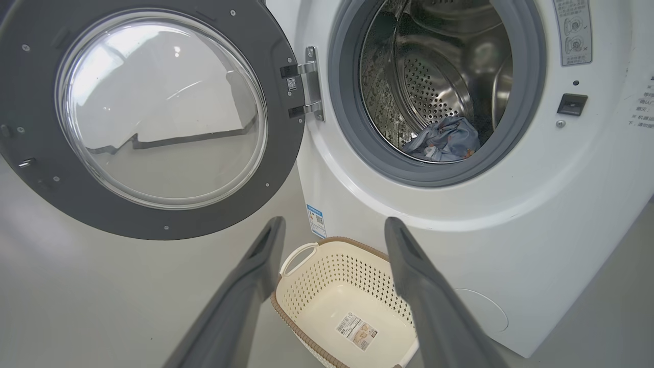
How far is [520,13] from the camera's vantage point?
237 millimetres

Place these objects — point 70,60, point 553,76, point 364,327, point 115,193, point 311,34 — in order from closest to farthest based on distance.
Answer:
point 553,76
point 70,60
point 115,193
point 311,34
point 364,327

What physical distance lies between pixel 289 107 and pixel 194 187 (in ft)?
0.718

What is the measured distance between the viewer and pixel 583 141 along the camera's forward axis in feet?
0.800

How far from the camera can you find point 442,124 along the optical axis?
1.754ft

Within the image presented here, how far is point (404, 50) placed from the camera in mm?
638

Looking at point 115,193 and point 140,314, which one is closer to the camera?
point 115,193

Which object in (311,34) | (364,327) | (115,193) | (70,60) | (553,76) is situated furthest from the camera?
(364,327)

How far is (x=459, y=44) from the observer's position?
0.564 metres

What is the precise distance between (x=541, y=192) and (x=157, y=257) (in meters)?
0.907

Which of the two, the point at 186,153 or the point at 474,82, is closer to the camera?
the point at 186,153

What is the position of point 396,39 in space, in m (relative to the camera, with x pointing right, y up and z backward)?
(0.180, 0.362, -0.627)

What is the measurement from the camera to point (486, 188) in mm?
343

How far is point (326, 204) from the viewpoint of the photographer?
2.045 feet

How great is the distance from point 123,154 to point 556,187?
0.552 meters

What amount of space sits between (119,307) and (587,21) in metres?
0.961

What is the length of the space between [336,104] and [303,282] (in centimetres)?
37.9

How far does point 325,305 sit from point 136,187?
0.436 m

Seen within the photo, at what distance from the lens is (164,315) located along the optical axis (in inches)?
22.88

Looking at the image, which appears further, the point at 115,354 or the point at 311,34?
the point at 115,354

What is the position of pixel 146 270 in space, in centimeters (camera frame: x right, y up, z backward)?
(-51.1, -25.1, -70.3)

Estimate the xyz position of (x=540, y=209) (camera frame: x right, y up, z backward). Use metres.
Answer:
(0.257, -0.033, -0.290)

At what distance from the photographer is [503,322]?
402 mm
